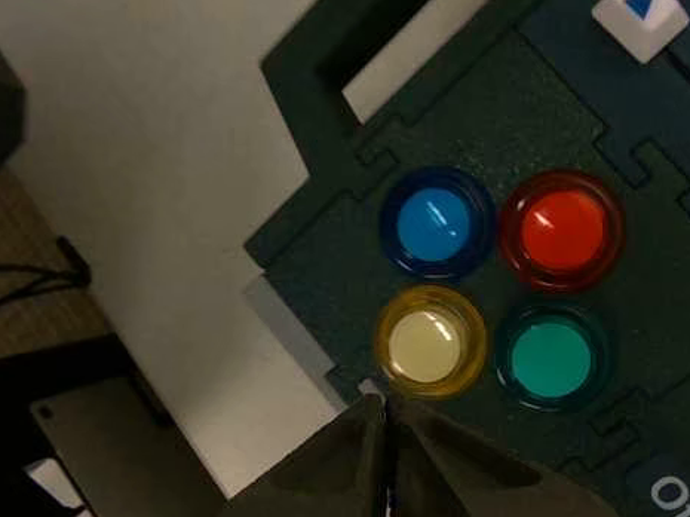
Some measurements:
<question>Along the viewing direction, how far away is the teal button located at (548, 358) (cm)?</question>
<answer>about 16.6 centimeters</answer>
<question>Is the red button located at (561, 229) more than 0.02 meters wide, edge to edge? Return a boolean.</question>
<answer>true</answer>
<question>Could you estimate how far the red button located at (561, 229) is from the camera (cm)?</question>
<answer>about 16.3 centimeters</answer>
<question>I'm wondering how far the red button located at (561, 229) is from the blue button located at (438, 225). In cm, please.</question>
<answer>about 3.2 centimeters</answer>
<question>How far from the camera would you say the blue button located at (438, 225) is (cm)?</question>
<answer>about 17.3 centimeters</answer>
